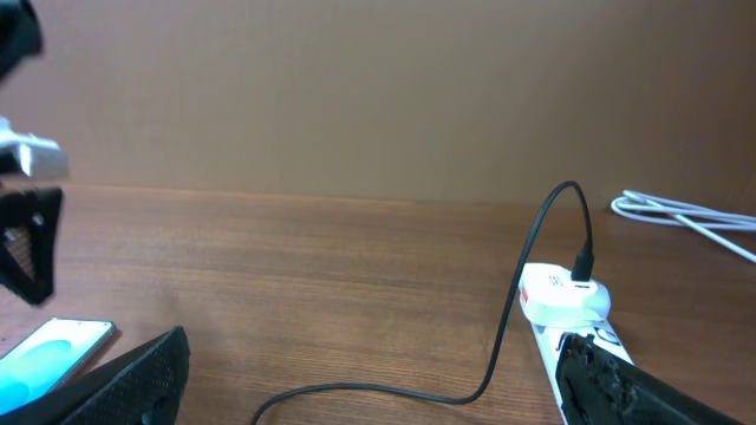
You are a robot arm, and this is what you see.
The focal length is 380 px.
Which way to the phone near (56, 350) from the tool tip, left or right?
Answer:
left
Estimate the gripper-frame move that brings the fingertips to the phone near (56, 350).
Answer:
27.3 cm to the left, 17.1 cm down and 17.2 cm forward
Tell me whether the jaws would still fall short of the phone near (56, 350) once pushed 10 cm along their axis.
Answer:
Yes
